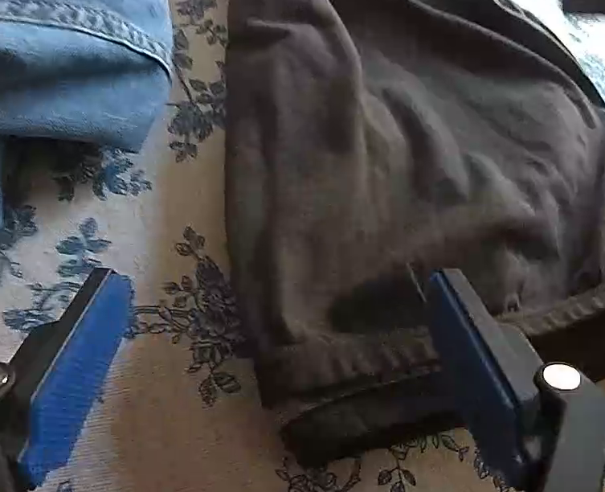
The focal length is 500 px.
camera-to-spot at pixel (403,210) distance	7 inches
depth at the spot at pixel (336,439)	5 inches
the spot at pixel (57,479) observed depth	4 inches
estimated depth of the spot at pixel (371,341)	5 inches
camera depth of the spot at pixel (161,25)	7 inches
